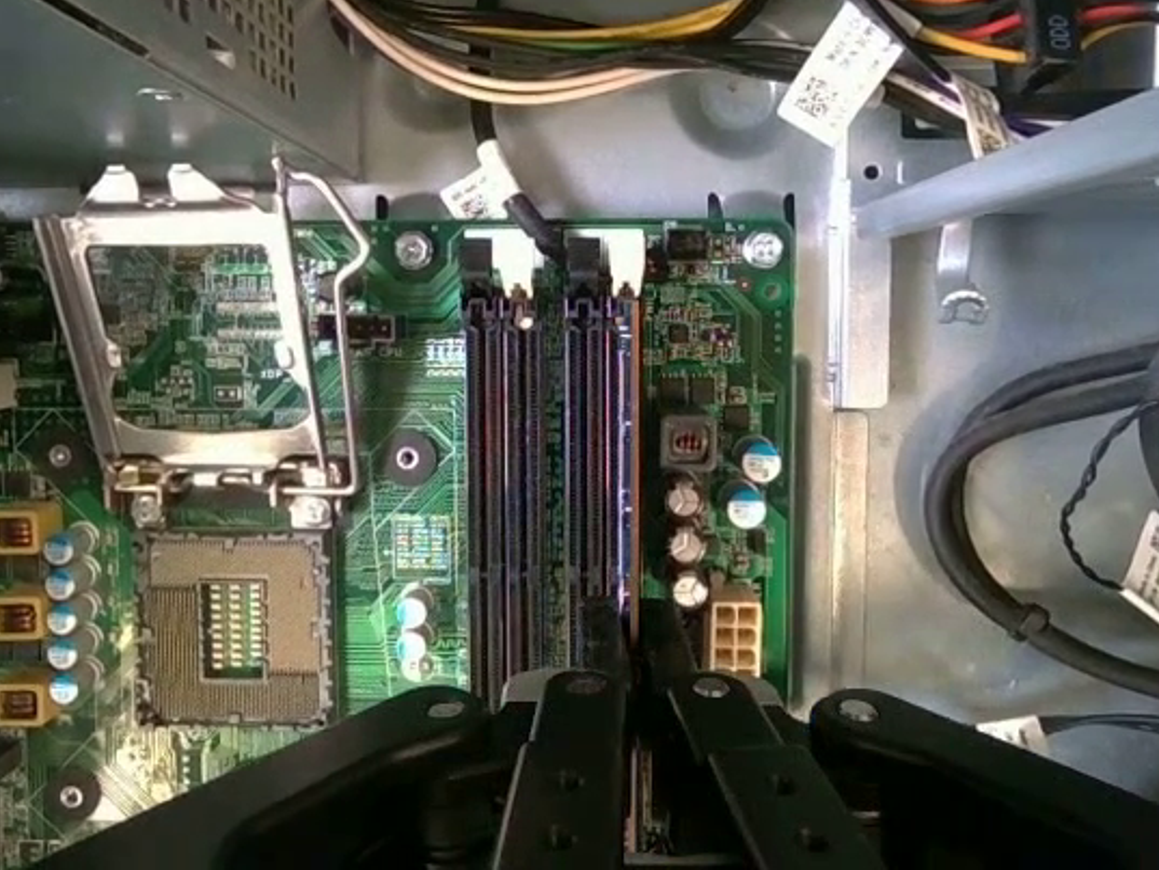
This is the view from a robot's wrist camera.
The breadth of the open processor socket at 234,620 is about 1.6 in.
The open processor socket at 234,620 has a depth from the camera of 7.1 in.
